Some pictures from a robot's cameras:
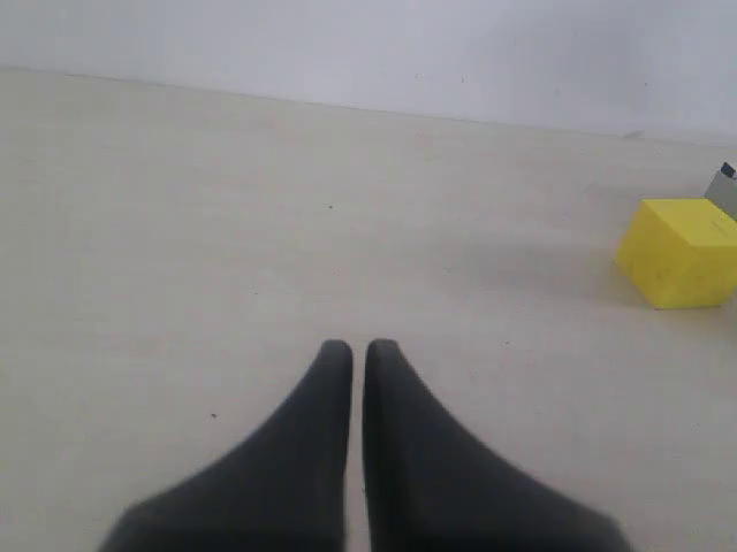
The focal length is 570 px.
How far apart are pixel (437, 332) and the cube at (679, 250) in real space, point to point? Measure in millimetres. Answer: Around 184 mm, point to point.
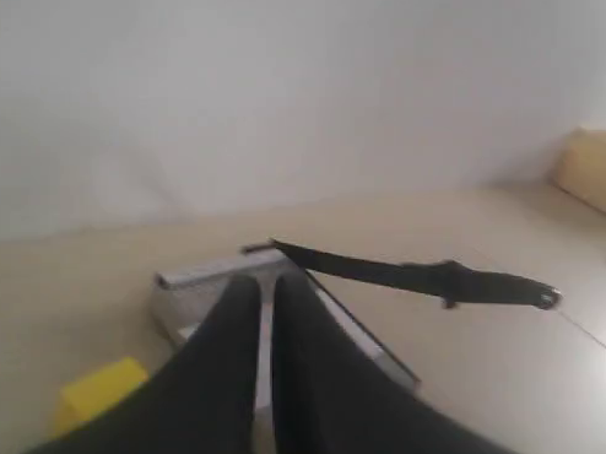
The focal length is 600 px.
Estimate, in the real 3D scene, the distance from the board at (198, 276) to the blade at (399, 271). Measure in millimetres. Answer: roughly 207 mm
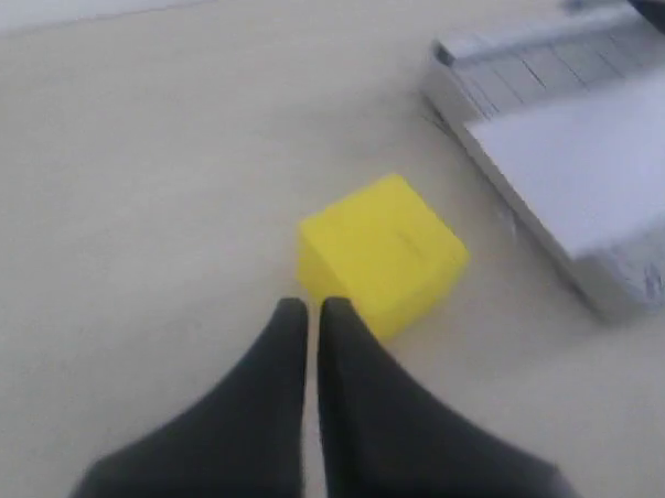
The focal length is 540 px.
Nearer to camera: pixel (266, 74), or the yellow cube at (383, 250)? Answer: It looks like the yellow cube at (383, 250) is nearer.
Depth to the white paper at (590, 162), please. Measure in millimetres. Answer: The camera is 326 mm from the white paper at (590, 162).
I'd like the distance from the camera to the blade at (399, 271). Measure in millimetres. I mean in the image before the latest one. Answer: About 617 mm.
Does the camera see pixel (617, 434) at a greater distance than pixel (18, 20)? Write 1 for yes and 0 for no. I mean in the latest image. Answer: 0
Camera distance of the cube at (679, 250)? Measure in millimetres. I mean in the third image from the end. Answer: Roughly 402 mm from the viewpoint.
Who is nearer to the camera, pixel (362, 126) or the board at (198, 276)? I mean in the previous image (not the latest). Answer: Pretty sure it's the board at (198, 276).
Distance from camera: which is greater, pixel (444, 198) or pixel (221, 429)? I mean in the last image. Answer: Pixel (444, 198) is the farther one.
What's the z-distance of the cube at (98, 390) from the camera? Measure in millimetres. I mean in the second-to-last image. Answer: Depth: 460 mm.
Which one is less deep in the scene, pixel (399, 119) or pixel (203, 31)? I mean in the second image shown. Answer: Pixel (203, 31) is the nearer one.
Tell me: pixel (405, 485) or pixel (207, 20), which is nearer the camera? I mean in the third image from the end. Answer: Pixel (405, 485) is in front.
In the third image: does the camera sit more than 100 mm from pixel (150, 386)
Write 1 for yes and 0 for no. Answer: 1
